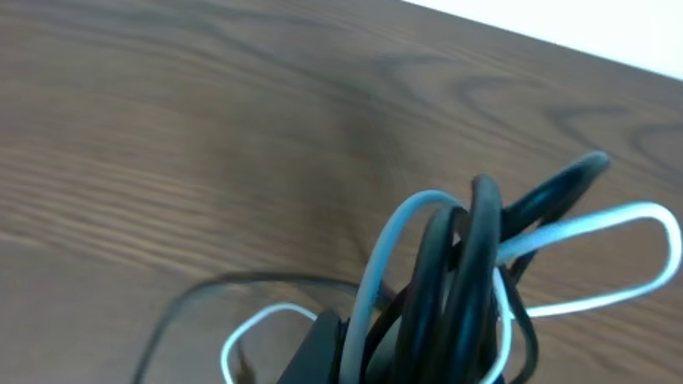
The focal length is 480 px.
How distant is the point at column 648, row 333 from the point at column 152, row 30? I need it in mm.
551 mm
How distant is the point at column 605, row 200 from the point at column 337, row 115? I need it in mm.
284 mm
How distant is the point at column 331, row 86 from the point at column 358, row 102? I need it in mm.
31 mm
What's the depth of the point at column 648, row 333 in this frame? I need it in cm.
42.3 cm
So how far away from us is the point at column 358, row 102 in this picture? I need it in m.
0.474 m
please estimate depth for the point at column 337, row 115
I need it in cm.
46.5 cm
